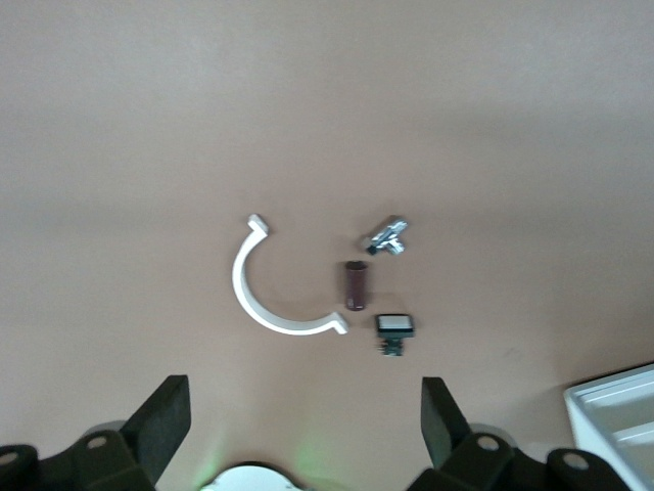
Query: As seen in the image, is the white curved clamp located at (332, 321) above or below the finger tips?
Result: Above.
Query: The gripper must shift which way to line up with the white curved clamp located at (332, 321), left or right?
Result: Right.
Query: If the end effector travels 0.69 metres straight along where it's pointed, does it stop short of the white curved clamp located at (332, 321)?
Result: No.
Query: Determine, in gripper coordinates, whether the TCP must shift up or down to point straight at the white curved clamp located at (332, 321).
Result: Down.
